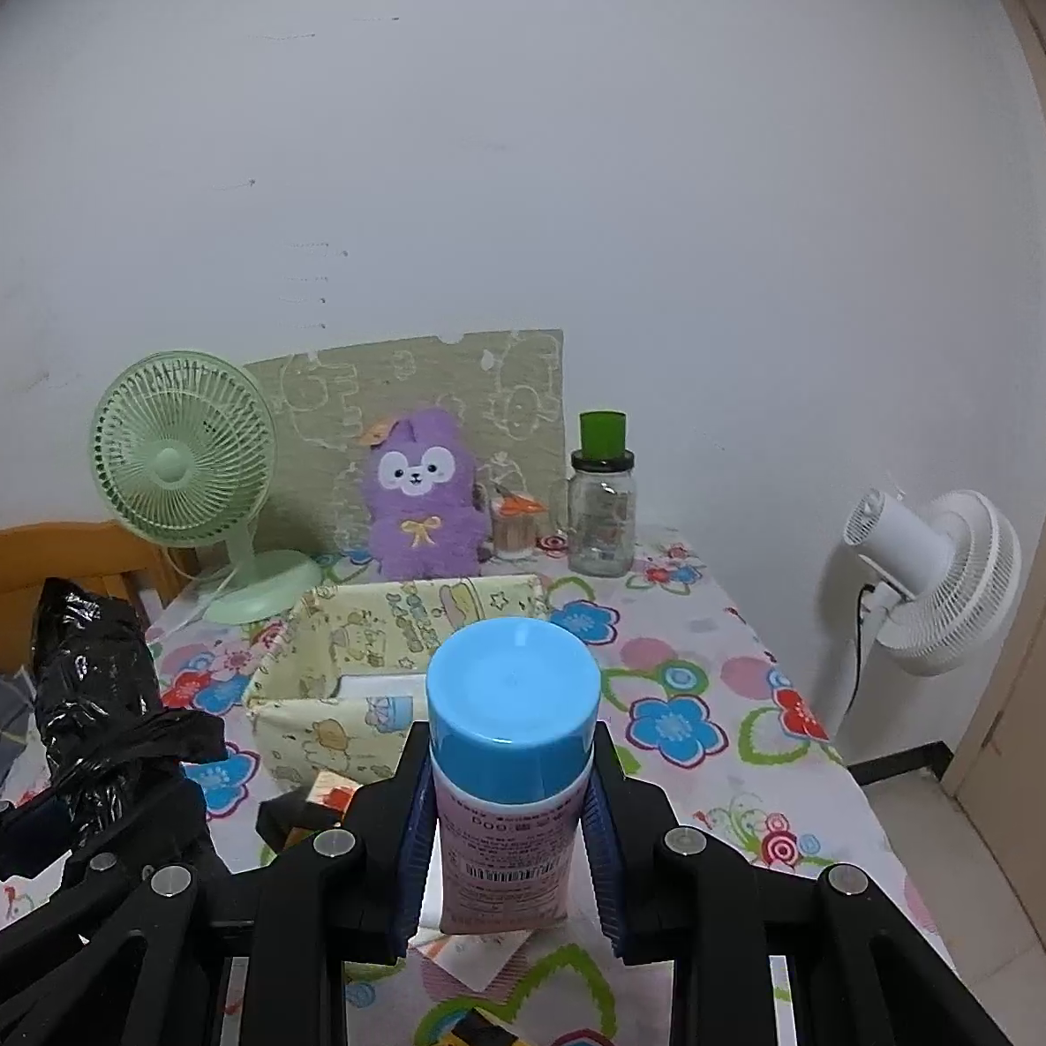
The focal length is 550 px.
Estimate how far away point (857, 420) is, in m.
0.684
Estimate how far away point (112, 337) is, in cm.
56.3
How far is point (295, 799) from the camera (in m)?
0.298
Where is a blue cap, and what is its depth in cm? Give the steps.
Location: (514, 688)
Edge pixels: (513, 617), (513, 804)
Span in pixels = 804 - 617 = 187 px
True span ≈ 3.0 cm
Depth = focal length * true span / span in pixels = 550 * 3.0 / 187 = 8.8 cm
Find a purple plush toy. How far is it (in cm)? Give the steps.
Location: (425, 524)
Edge pixels: (367, 501), (472, 489)
Span in pixels = sqrt((472 - 367)^2 + (501 - 489)^2) = 106 px
True span ≈ 12.7 cm
Depth = focal length * true span / span in pixels = 550 * 12.7 / 106 = 65.9 cm
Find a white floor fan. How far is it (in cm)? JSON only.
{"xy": [945, 564], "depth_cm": 57.5}
